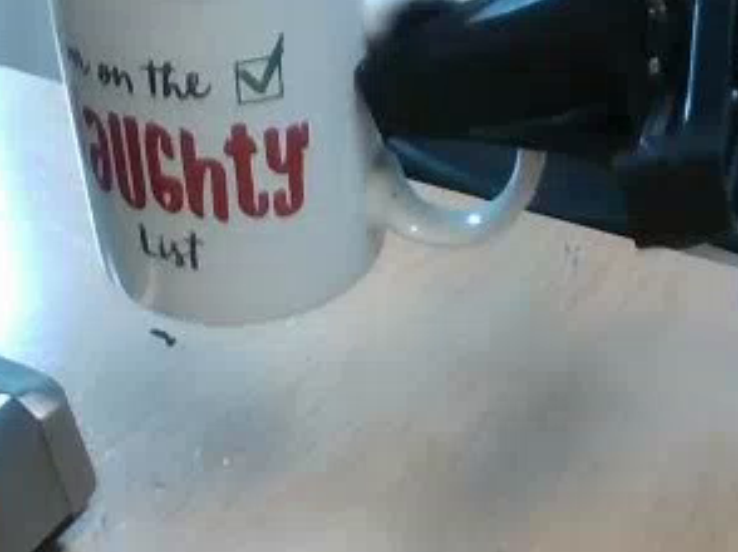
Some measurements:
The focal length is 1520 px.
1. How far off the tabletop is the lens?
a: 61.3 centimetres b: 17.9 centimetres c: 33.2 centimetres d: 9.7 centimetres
c
